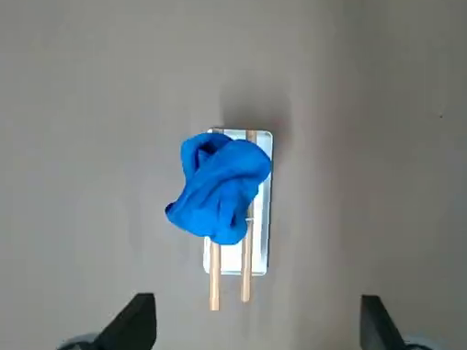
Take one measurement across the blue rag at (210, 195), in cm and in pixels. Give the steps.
Real size ≈ 12.2 cm
Edge pixels: (196, 235), (232, 139)
Size in the image = √((232 - 196)² + (235 - 139)²) = 103 px
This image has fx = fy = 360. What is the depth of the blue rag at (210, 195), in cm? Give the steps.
Depth = focal length · real size / size in the image = 360 · 12.2 / 103 = 42.6 cm
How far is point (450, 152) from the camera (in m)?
0.581
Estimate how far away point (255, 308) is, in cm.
61.5
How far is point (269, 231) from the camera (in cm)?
59.8
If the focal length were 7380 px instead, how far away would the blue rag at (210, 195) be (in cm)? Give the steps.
Depth = focal length · real size / size in the image = 7380 · 12.2 / 103 = 874.1 cm
